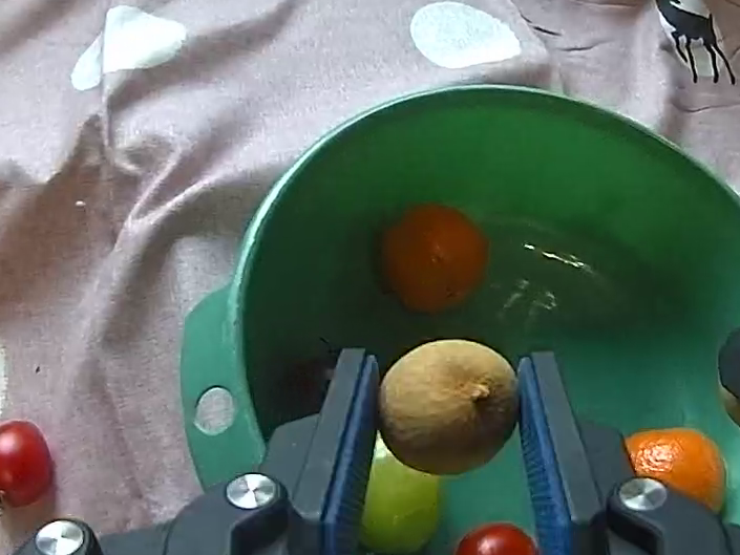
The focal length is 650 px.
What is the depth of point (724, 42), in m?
0.47
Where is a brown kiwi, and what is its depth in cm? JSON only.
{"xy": [449, 407], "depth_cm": 10.7}
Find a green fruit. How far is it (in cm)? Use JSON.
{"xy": [398, 504], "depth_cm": 18.6}
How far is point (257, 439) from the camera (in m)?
0.14
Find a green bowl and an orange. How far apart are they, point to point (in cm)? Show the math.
Green bowl: at (527, 144), depth ≈ 26.0 cm
Orange: at (435, 255), depth ≈ 24.1 cm
Offset in the image plane ≈ 5.7 cm
Depth offset = 26.0 - 24.1 = 1.9 cm
Straight-line distance = √(offset in the image plane² + depth offset²) = √(5.7² + 1.9²) = 6.0 cm
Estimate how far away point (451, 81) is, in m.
0.34
